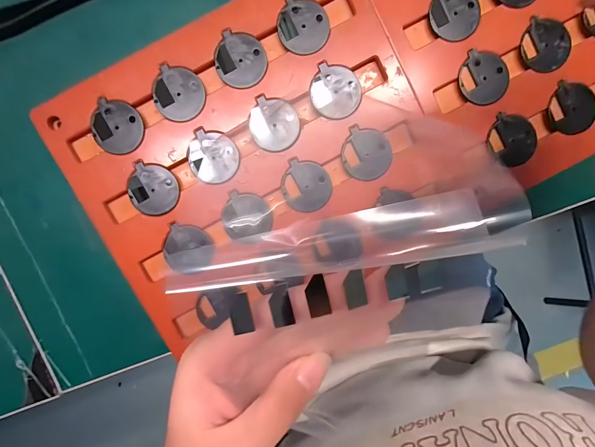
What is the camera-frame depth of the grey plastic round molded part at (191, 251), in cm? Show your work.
Opposite edges: (188, 224), (188, 273)
Actual size parallel to the image plane ≈ 2.9 cm
Size in the image = 273 - 224 = 49 px
Focal length ≈ 300 px
Depth = focal length × actual size / size in the image = 300 × 2.9 / 49 = 17.8 cm
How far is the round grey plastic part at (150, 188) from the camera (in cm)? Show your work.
Opposite edges: (153, 164), (153, 216)
Actual size parallel to the image plane ≈ 3.0 cm
Size in the image = 216 - 164 = 52 px
Depth = focal length × actual size / size in the image = 300 × 3.0 / 52 = 17.3 cm
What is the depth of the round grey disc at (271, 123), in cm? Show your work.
Opposite edges: (274, 98), (274, 152)
Actual size parallel to the image plane ≈ 3.1 cm
Size in the image = 152 - 98 = 54 px
Depth = focal length × actual size / size in the image = 300 × 3.1 / 54 = 17.2 cm
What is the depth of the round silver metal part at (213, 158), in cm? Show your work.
Opposite edges: (213, 131), (213, 184)
Actual size parallel to the image plane ≈ 3.1 cm
Size in the image = 184 - 131 = 53 px
Depth = focal length × actual size / size in the image = 300 × 3.1 / 53 = 17.5 cm
